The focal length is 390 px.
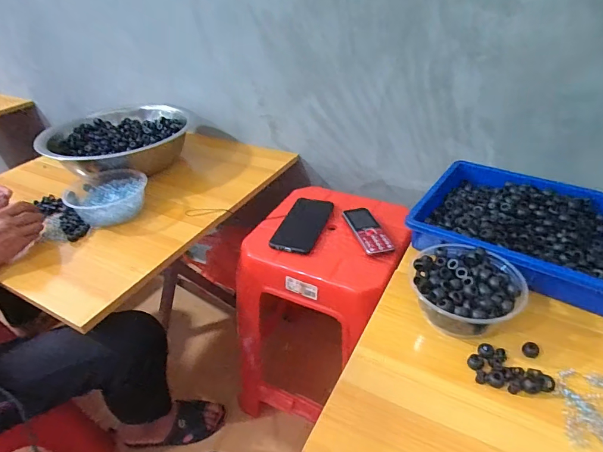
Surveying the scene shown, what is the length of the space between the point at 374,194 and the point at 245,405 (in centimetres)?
58.2

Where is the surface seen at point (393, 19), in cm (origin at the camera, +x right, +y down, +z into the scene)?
(16.8, -37.7, 70.6)

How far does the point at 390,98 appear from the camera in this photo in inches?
30.83

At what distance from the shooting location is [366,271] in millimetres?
639

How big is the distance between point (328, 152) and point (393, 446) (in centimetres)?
65.5

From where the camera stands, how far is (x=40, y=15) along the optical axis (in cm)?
132.8

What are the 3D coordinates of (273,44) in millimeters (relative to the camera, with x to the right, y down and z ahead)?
(-62, -403, 861)

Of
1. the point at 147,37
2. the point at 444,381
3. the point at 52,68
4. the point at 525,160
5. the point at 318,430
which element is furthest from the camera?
the point at 52,68

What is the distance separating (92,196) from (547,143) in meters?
0.860

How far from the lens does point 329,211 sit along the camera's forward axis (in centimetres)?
78.9

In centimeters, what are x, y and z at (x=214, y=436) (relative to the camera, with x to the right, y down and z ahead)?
(-20.3, 49.1, 90.2)

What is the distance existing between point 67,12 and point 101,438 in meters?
1.266

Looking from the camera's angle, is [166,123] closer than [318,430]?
No

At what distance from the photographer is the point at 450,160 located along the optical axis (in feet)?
2.487

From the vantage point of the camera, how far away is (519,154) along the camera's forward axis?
0.703 meters

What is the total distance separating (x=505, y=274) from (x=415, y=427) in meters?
0.212

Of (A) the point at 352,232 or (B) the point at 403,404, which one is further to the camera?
(A) the point at 352,232

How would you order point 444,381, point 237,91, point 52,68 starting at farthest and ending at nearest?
1. point 52,68
2. point 237,91
3. point 444,381

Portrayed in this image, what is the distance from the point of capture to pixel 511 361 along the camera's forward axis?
450 millimetres

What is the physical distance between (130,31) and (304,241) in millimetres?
870

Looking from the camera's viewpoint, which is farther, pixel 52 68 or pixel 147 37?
pixel 52 68

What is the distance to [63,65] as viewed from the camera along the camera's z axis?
4.480 feet

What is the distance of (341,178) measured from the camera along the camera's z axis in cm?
92.6
